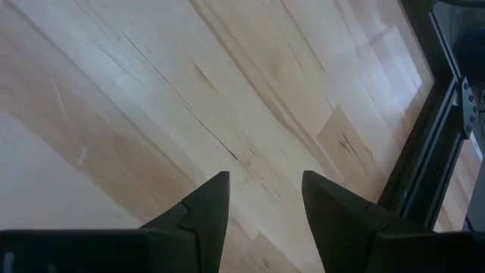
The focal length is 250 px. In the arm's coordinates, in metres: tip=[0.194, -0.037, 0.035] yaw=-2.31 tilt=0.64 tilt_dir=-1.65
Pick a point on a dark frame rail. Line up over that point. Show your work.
Dark frame rail: pixel (425, 151)
Spot straight below the gripper: (215, 167)
Offset right in the image ≈ 0.251 m
Offset up in the image ≈ 0.008 m
Image right, in the arm's axes = (cos(yaw), sin(yaw)) = (cos(-2.31), sin(-2.31)) = (-0.674, -0.739)
Image up, in the arm's axes = (-sin(yaw), cos(yaw)) = (0.739, -0.674)
Move = offset right * image right + offset up * image up = 0.251 * (-0.674, -0.739) + 0.008 * (0.739, -0.674) = (-0.163, -0.191) m
Goal = tip + move = (0.194, -0.037) + (-0.163, -0.191) = (0.031, -0.228) m
Length of the move = sqrt((-0.163)^2 + (-0.191)^2) = 0.251 m
Lined up before the move (within 0.02 m)? 0.251 >= 0.02, so no
